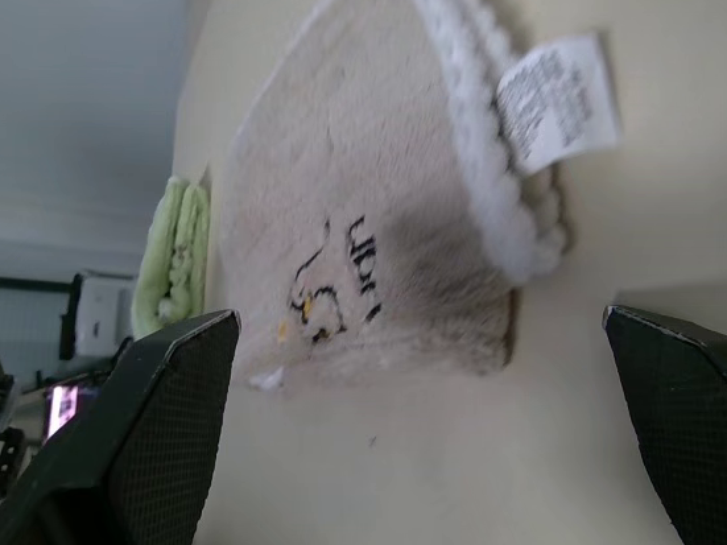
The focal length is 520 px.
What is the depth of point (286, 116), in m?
0.209
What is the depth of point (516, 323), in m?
0.115
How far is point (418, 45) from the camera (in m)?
0.135
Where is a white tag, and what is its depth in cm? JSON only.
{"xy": [557, 99], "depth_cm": 10.7}
